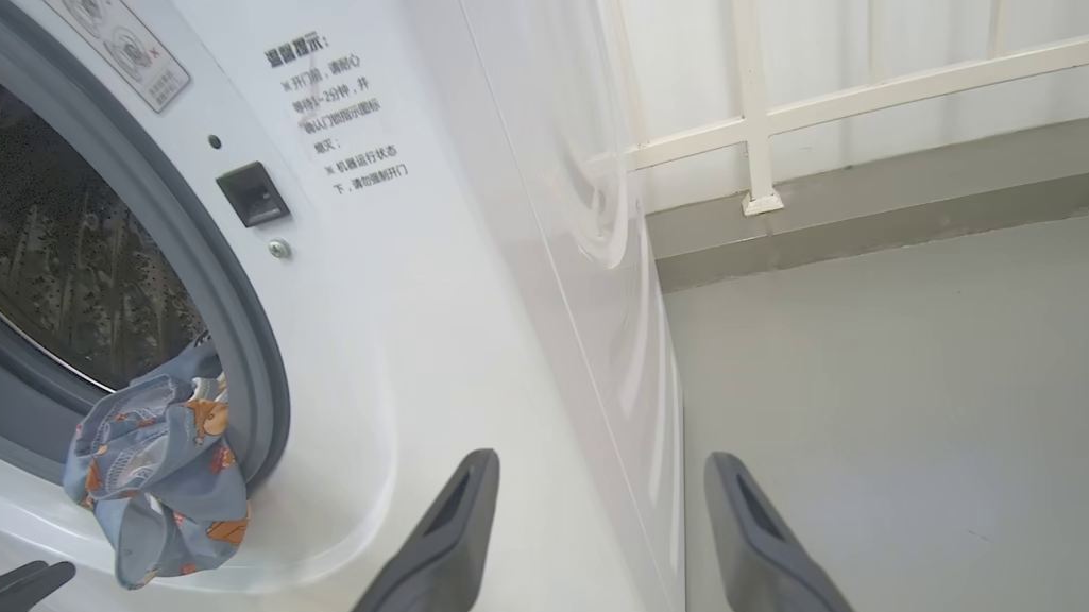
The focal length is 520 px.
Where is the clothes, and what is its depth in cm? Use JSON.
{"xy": [155, 478], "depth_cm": 25.6}
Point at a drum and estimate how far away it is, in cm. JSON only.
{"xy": [35, 264], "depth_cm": 37.8}
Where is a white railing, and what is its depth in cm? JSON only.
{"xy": [756, 116], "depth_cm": 70.1}
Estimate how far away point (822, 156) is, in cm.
78.8
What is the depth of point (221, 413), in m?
0.26
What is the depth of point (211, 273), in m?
0.20
